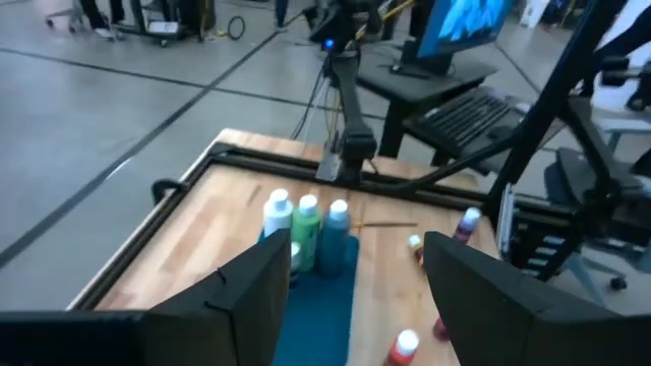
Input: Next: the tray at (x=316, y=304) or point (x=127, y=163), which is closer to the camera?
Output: The tray at (x=316, y=304), I think.
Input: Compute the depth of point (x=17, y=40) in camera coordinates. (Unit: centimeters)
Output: It's 373.7 cm away.
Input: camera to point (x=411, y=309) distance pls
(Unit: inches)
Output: 25.0 in or so.
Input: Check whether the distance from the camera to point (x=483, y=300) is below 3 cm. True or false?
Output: False
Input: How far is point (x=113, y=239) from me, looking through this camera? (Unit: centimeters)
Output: About 174.5 cm from the camera.
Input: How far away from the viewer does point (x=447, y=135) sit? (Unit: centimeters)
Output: The depth is 99.6 cm.
